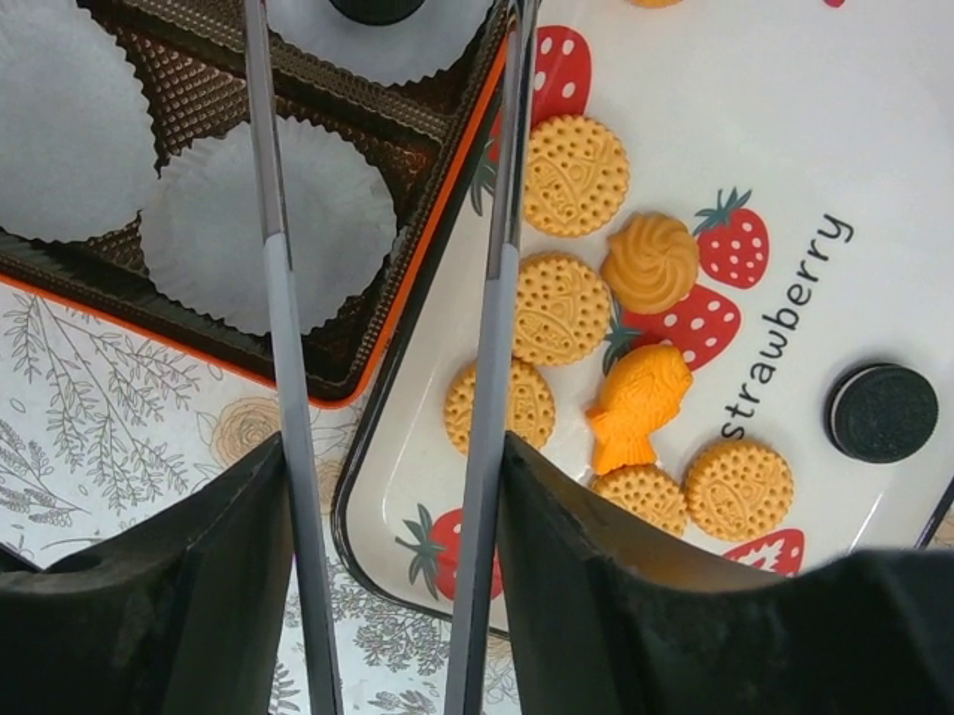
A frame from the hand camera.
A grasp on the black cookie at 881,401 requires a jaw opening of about 5 cm.
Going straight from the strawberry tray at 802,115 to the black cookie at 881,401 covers 13 cm.
